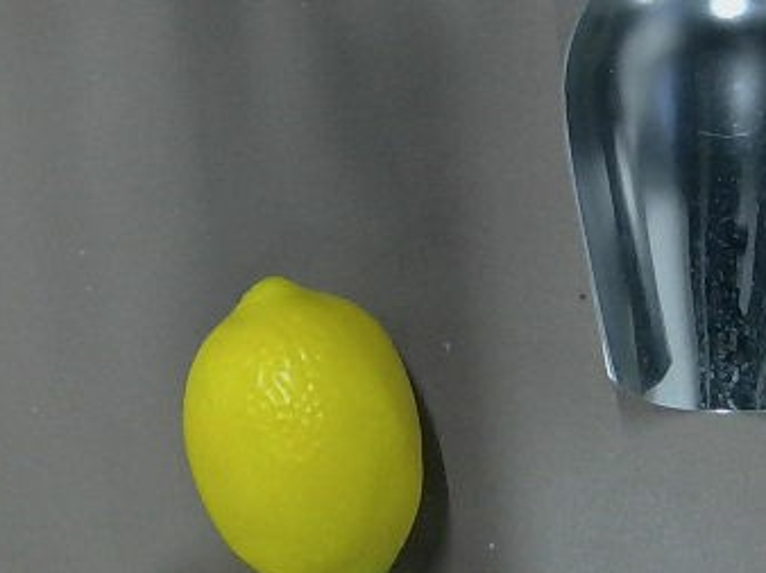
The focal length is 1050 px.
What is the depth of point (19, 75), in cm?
35.3
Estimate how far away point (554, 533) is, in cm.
33.1
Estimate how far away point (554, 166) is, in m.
0.33
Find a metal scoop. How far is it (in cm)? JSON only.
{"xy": [742, 84], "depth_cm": 28.6}
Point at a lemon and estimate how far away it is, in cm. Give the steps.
Location: (304, 435)
Endpoints: (258, 572), (351, 305)
Apparent span = √((351 - 258)² + (572 - 305)²) = 283 px
Real span ≈ 7.6 cm
Distance = focal length × real span / apparent span = 1050 × 7.6 / 283 = 28.2 cm
